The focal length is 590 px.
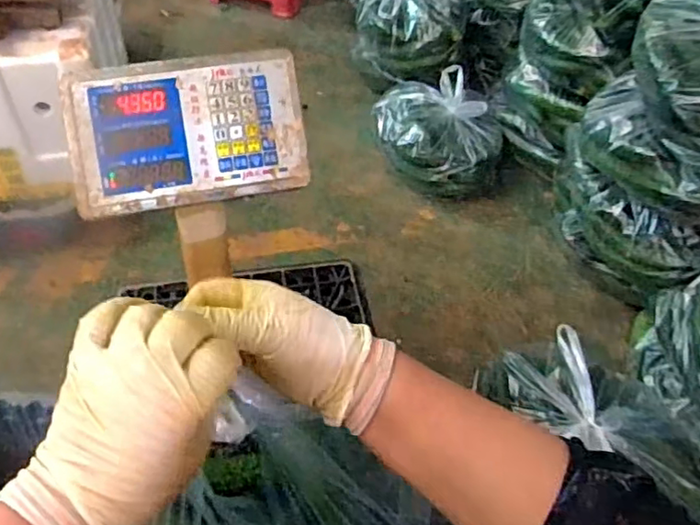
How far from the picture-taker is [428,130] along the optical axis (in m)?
1.323

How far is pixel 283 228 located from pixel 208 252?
58.1cm

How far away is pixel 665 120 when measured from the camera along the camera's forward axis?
3.042 ft

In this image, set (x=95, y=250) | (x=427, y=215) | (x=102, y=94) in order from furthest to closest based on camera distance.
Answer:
(x=427, y=215)
(x=95, y=250)
(x=102, y=94)

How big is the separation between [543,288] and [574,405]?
432 mm

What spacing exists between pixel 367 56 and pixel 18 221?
3.110ft

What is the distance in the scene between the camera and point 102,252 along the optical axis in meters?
1.220

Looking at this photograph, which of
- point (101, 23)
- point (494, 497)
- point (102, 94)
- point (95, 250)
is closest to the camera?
point (494, 497)

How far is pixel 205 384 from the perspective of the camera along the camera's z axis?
0.297 m

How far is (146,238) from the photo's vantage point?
4.315 ft

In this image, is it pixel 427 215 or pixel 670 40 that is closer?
pixel 670 40

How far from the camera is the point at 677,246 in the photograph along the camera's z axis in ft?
3.418

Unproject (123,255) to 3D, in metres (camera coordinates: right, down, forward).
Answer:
(-0.507, -0.017, 1.267)

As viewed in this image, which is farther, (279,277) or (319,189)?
(319,189)

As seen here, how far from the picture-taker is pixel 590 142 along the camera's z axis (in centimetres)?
109.7

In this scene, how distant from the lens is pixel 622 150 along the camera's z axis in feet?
3.357

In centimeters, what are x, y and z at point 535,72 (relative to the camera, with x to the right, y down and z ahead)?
(39.0, -41.2, 127.8)

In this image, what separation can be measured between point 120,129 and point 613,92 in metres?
0.891

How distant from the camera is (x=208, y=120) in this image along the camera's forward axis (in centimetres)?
58.0

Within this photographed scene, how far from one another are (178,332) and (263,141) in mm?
341

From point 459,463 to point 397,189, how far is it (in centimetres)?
102.5

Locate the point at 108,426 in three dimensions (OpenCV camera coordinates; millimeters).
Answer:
(-120, 80, 289)

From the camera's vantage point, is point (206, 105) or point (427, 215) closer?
point (206, 105)
